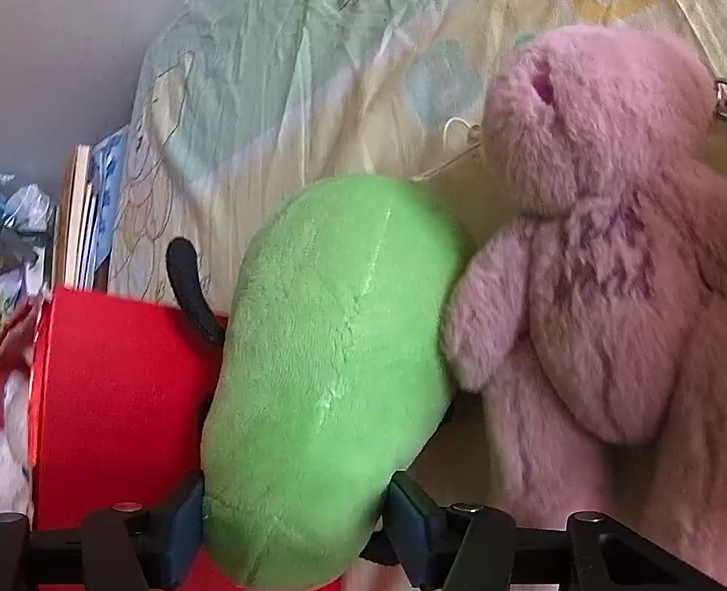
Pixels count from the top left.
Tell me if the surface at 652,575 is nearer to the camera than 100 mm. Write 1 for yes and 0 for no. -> 1
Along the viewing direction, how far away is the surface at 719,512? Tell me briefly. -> Looks like 93 mm.
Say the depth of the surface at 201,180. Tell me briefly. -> 387 mm.
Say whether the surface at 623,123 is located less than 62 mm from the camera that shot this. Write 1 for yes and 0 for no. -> 0
